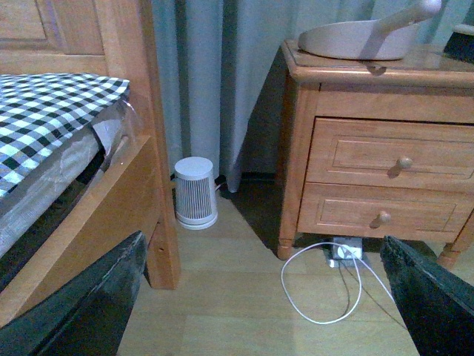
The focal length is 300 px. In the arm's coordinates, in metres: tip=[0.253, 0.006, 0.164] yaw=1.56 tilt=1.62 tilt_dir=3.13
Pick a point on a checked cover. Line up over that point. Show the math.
Checked cover: pixel (52, 111)
Where the gripper would land: below the picture
Offset right in the picture ≈ -0.199 m
Offset up in the picture ≈ 0.225 m
Picture right, in the arm's axes = (cos(yaw), sin(yaw)) = (cos(1.56), sin(1.56)) = (0.011, 1.000)
Picture up, in the arm's axes = (-sin(yaw), cos(yaw)) = (-1.000, 0.011)
Move = offset right × picture right + offset up × picture up = -0.199 × (0.011, 1.000) + 0.225 × (-1.000, 0.011) = (-0.227, -0.197) m
New position = tip + move = (0.253, 0.006) + (-0.227, -0.197) = (0.026, -0.191) m
Distance to move = √((-0.227)² + (-0.197)²) = 0.301 m
Lined up to begin with (within 0.02 m)? 0.301 ≥ 0.02, so no
